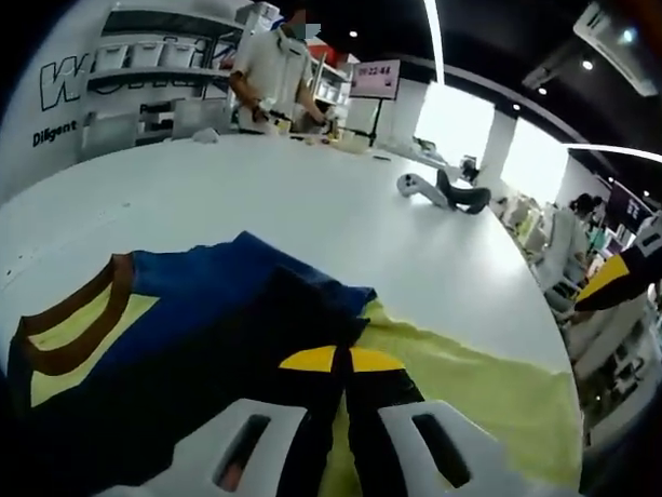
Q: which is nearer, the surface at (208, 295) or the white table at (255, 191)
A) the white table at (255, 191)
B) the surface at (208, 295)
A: B)
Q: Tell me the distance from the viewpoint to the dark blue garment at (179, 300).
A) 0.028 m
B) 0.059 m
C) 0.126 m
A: C)
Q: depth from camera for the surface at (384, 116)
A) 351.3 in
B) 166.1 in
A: B)
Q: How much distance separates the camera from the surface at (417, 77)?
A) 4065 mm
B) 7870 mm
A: A)
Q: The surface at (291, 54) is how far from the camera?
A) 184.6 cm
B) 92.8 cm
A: B)
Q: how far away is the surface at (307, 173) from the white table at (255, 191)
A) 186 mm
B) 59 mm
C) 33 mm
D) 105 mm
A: A)
